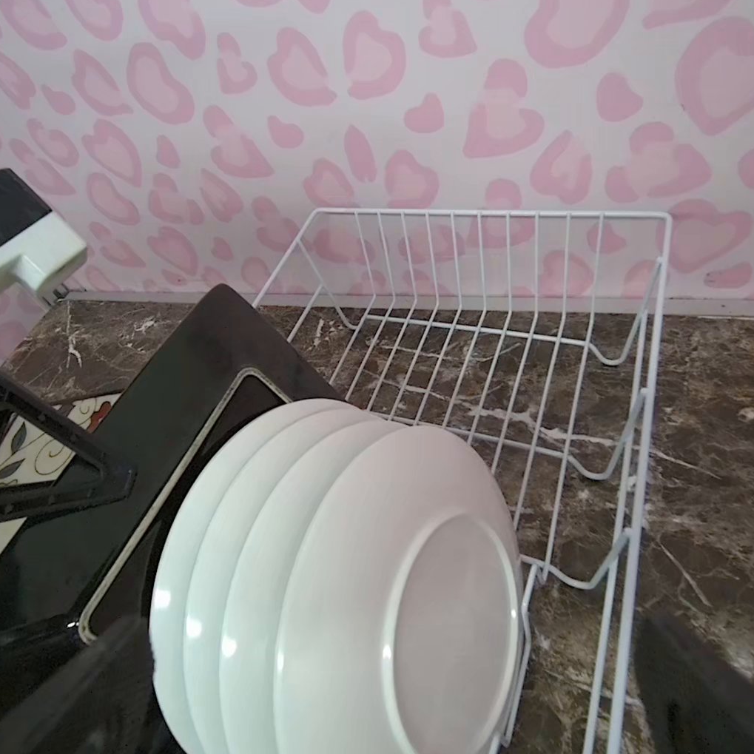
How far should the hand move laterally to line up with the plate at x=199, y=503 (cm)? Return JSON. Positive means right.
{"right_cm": -9.5}
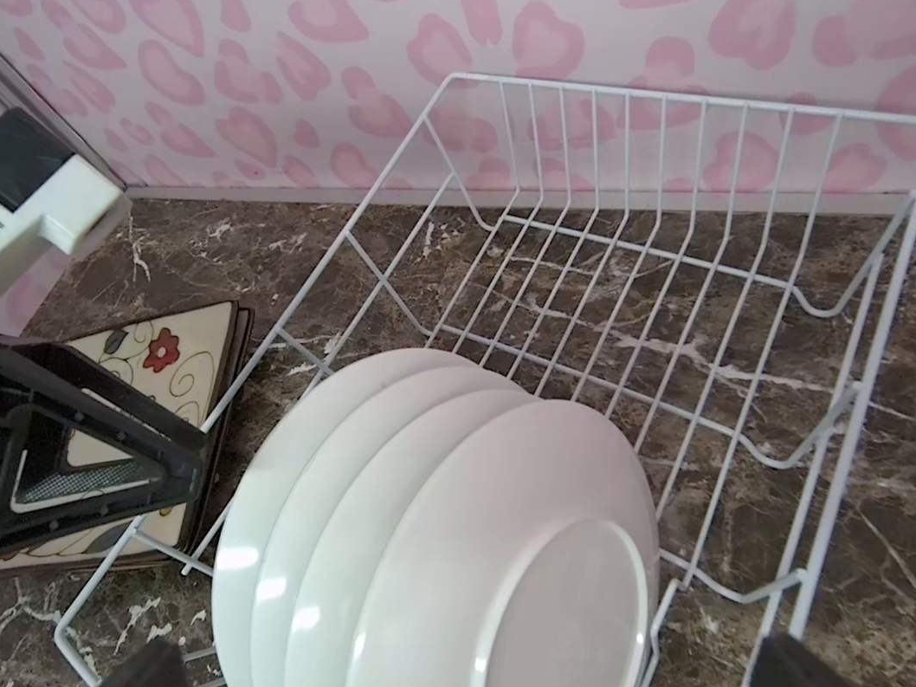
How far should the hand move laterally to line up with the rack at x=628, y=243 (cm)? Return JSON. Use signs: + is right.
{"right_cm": 13.2}
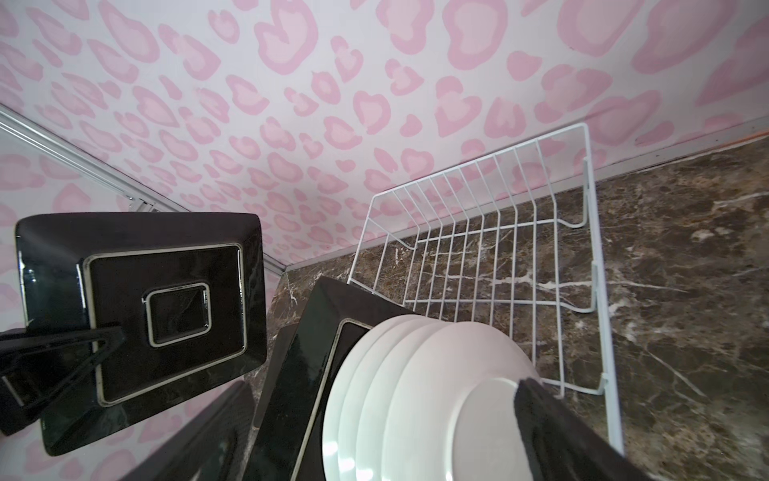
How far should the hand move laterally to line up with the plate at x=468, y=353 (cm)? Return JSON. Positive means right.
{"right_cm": 7.7}
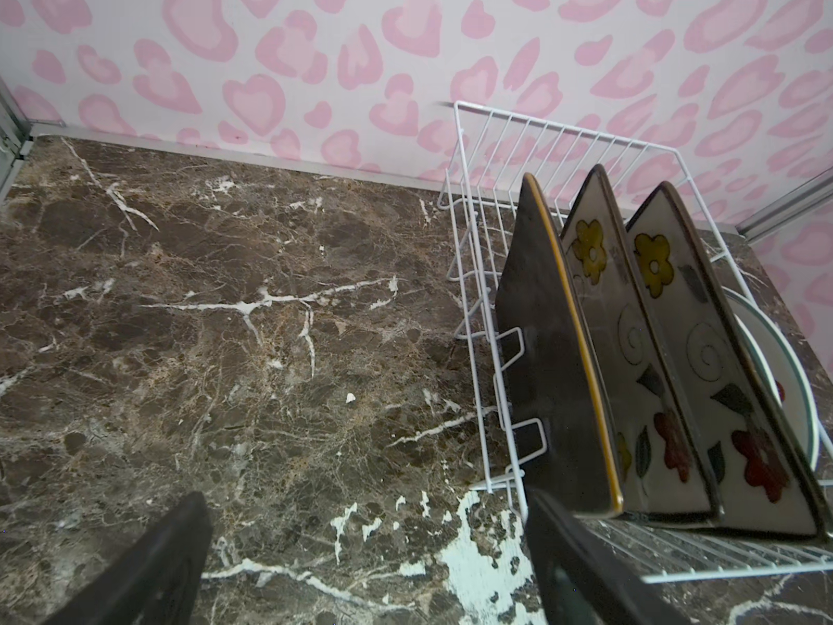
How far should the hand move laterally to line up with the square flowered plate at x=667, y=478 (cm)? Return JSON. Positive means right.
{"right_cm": 16.3}
